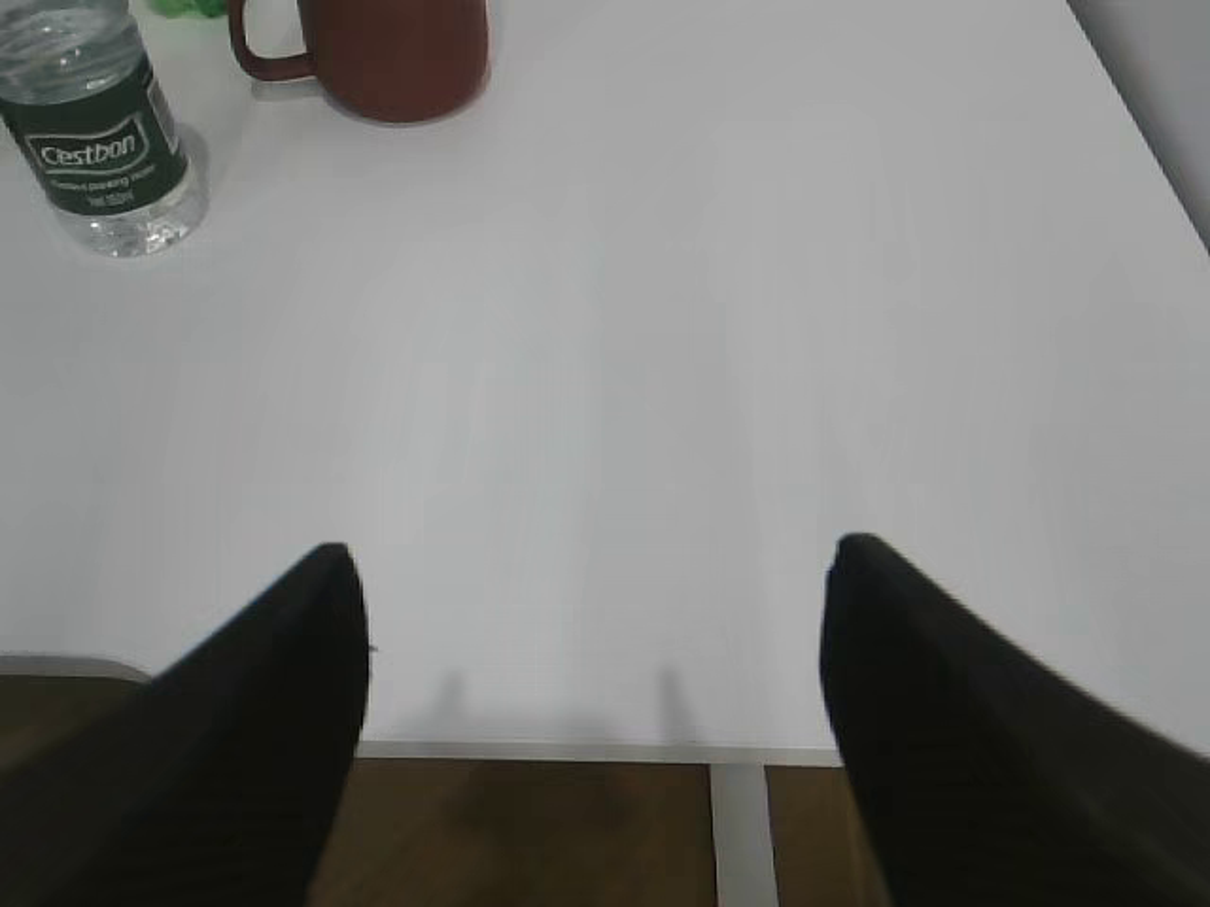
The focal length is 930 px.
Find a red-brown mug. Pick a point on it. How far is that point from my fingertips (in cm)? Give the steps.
Where the fingertips would meet: pixel (600, 613), depth: about 12.1 cm
Red-brown mug: pixel (380, 51), depth: about 40.7 cm
Forward = object depth - fingertip depth = 40.7 - 12.1 = 28.6 cm
Right of the fingertips: about -9.8 cm
Down from the fingertips: about -18.6 cm
Total distance = sqrt(forward^2 + right^2 + down^2) = sqrt(28.6^2 + (-9.8)^2 + (-18.6)^2) = 35.5 cm
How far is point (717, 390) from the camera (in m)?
0.349
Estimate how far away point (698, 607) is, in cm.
30.0
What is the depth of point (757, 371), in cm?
35.5
